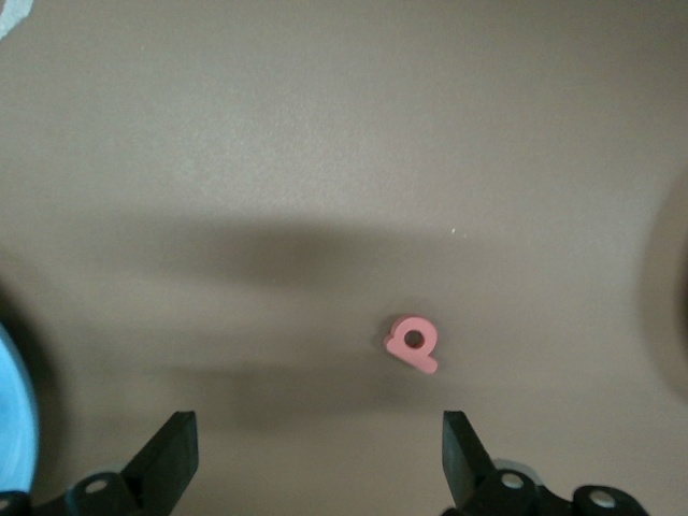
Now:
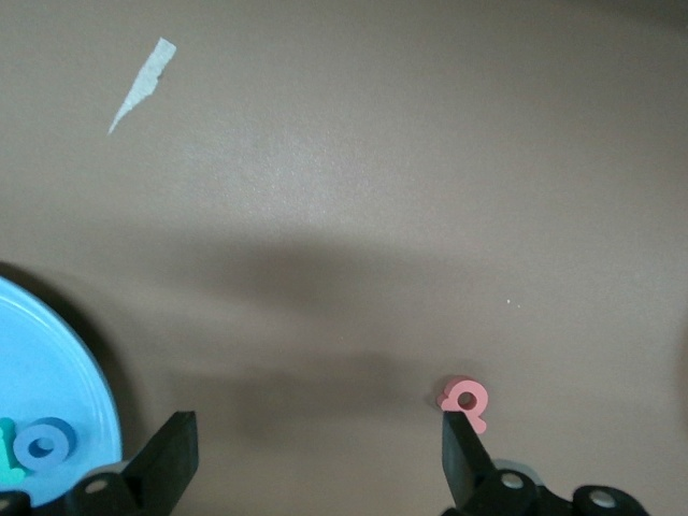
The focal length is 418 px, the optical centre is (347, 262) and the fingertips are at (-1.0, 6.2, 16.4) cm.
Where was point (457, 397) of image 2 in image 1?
[404, 336]
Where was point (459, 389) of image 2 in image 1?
[406, 327]
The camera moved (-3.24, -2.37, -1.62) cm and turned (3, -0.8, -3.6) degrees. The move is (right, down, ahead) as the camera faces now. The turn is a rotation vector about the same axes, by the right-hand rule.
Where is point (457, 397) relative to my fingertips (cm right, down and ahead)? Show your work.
In image 1: (404, 336)
Lens distortion: small
Without the rotation = (404, 336) rotated by (-3, 0.8, 3.6) degrees = (405, 363)
Disparity in x = 405 - 457 = -52 px
Pixels from centre = 405 - 347 = 58 px
Depth = (focal length × move right - pixels from centre × move ahead) / disparity = (418 × (-3.24) - 58 × (-1.62)) / (-52) = (-1354.32 - (-93.96)) / (-52) = -1260.36 / (-52) = 24.2 cm
Right of the camera = (x - centre x) × depth / focal length = (457 - 347) × 24.2 / 418 = 6.4 cm
Down from the camera = (y - centre y) × depth / focal length = (397 - 262) × 24.2 / 418 = 7.8 cm
From the fingertips = (right, down, depth) - fingertips = (6.4, 7.8, 24.2) - (-1.0, 6.2, 16.4) = (7.4, 1.6, 7.8) cm
If I closed now, would that point be between the fingertips? no
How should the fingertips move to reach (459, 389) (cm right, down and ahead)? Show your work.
In image 1: (406, 327)
Lens distortion: small
Without the rotation = (406, 327) rotated by (-3, 0.8, 3.6) degrees = (408, 354)
Disparity in x = 408 - 459 = -51 px
Pixels from centre = 408 - 347 = 61 px
Depth = (focal length × move right - pixels from centre × move ahead) / disparity = (418 × (-3.24) - 61 × (-1.62)) / (-51) = (-1354.32 - (-98.82)) / (-51) = -1255.5 / (-51) = 24.6 cm
Right of the camera = (x - centre x) × depth / focal length = (459 - 347) × 24.6 / 418 = 6.6 cm
Down from the camera = (y - centre y) × depth / focal length = (389 - 262) × 24.6 / 418 = 7.5 cm
From the fingertips = (right, down, depth) - fingertips = (6.6, 7.5, 24.6) - (-1.0, 6.2, 16.4) = (7.6, 1.3, 8.2) cm
If I closed now, would that point be between the fingertips? no
